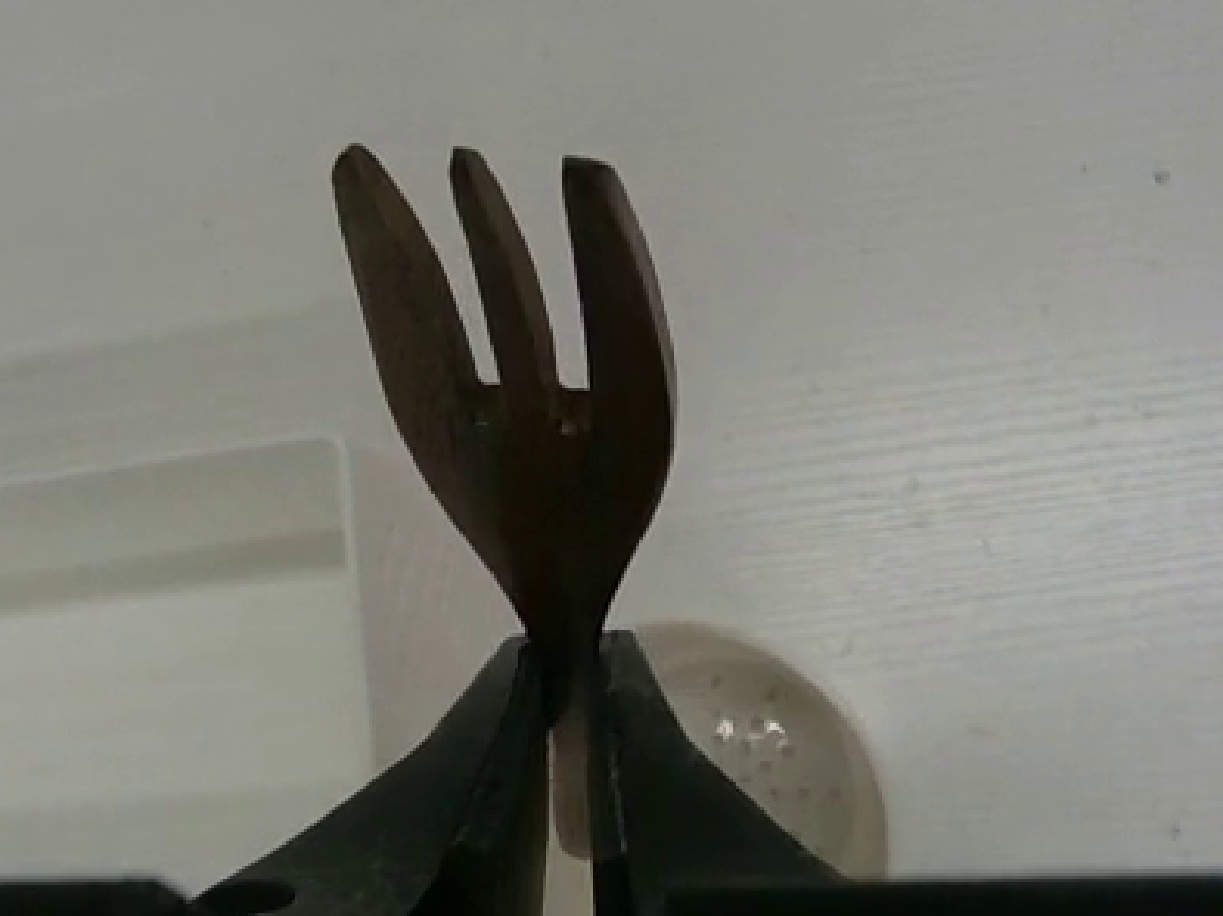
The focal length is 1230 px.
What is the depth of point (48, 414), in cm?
34.0
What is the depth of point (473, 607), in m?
0.306
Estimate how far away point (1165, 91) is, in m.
0.296
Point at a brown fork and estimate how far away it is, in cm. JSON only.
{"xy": [544, 470], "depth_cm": 14.7}
